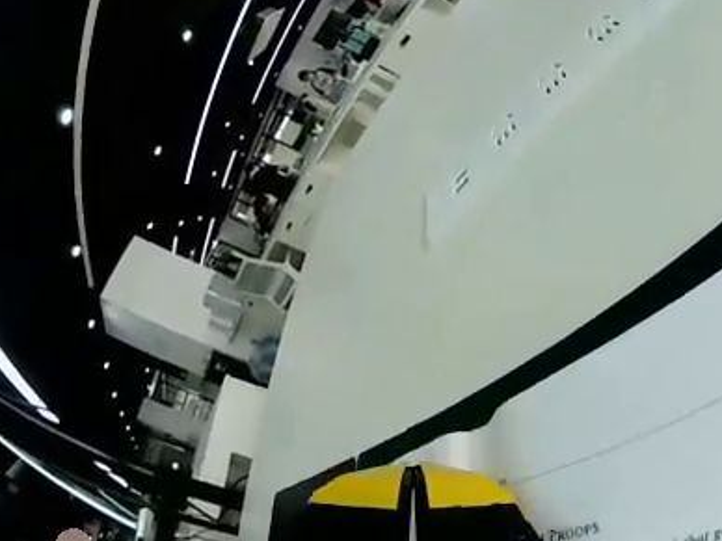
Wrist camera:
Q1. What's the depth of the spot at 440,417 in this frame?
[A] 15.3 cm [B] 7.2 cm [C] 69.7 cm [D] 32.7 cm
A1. A

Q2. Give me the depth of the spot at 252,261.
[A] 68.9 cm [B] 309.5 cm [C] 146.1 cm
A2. B

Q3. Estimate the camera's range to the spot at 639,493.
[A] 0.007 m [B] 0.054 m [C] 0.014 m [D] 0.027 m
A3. B

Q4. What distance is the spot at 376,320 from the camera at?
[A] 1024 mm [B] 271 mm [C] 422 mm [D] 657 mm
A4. B

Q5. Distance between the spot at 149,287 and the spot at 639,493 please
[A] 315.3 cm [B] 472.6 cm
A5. B

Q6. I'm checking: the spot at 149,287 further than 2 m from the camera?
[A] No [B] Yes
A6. B

